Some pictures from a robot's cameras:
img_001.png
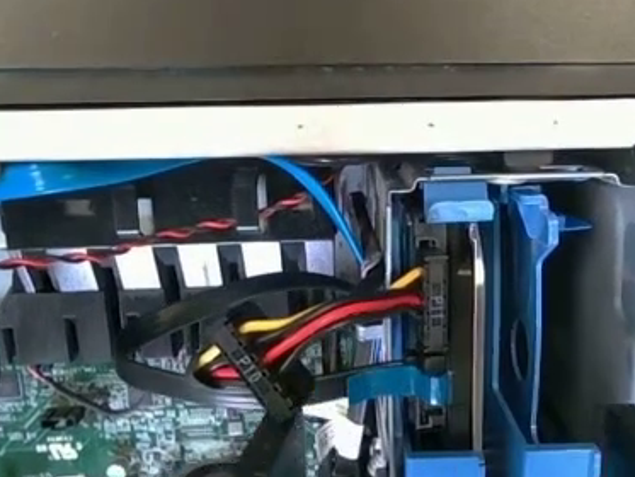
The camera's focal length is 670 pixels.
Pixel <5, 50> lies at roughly 144 mm from the camera.
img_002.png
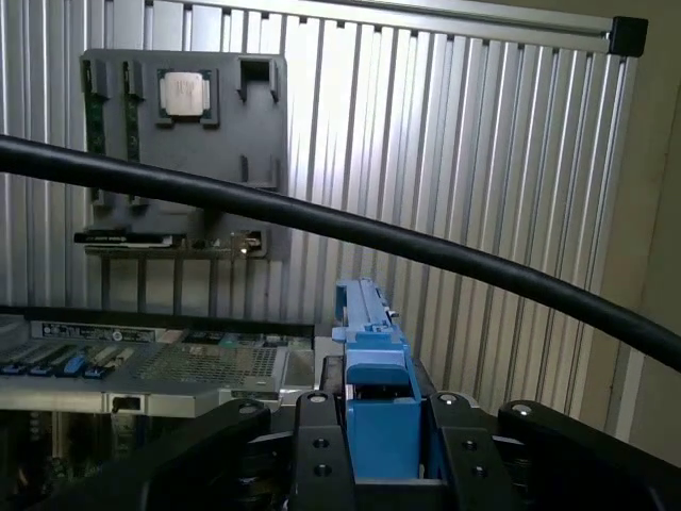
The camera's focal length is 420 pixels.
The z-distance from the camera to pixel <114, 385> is 315 mm.
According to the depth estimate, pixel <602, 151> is 478 mm from the camera.
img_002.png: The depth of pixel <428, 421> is 112 mm.
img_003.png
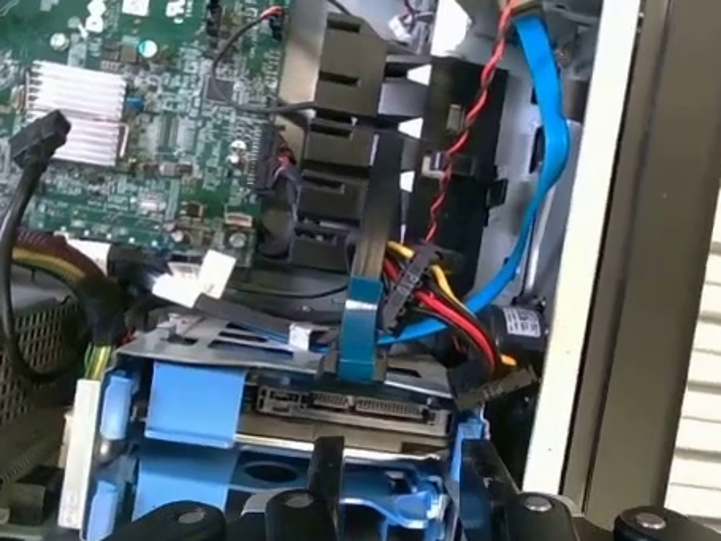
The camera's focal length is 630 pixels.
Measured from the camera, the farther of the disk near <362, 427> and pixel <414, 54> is pixel <414, 54>.
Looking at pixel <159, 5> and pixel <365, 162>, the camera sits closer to pixel <365, 162>.
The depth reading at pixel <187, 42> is 313 mm.
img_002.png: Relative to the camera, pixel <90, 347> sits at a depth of 416 mm.
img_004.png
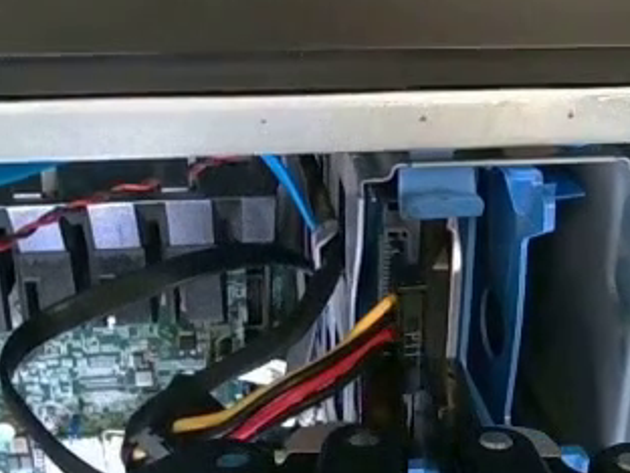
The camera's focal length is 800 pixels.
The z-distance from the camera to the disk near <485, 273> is 225 mm.
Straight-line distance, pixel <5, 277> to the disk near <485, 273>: 136 mm.
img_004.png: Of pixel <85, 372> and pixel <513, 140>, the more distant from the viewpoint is pixel <85, 372>.
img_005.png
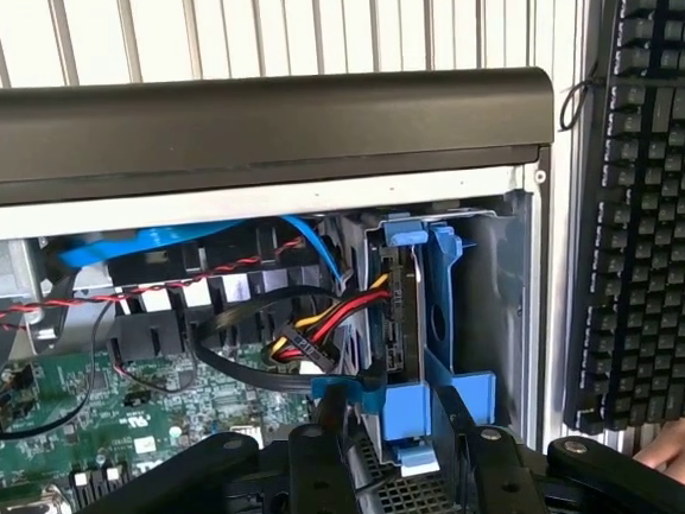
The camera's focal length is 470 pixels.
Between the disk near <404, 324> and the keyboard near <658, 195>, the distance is 272 mm.
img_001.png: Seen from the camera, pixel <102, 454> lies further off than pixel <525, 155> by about 185 mm.
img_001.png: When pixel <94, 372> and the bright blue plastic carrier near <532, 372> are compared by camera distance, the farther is pixel <94, 372>.
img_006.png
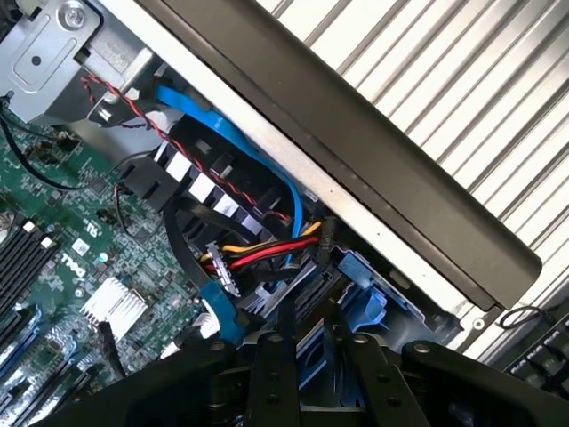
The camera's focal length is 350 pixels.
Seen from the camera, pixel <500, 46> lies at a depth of 312 mm.
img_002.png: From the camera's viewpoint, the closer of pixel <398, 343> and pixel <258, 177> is pixel <398, 343>.
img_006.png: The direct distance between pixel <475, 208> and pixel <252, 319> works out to 111 mm.
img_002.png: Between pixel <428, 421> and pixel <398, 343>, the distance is 29 mm.
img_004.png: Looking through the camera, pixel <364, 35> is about 133 mm away.
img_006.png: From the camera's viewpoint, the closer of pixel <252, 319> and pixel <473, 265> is pixel <252, 319>.
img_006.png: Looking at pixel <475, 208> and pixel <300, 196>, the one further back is pixel <300, 196>.
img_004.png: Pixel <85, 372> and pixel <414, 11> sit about 246 mm from each other.
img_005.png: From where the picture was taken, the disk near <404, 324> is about 208 mm away.
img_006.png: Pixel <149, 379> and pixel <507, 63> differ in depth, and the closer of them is pixel <149, 379>.
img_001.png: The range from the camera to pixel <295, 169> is 199 mm.
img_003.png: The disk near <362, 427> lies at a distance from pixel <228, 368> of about 45 mm.
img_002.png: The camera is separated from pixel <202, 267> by 465 mm.
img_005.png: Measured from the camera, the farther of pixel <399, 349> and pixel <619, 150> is pixel <619, 150>.
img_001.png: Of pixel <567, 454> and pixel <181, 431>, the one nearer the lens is pixel <567, 454>.
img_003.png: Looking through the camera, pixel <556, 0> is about 195 mm away.
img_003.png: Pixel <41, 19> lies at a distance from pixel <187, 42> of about 71 mm.
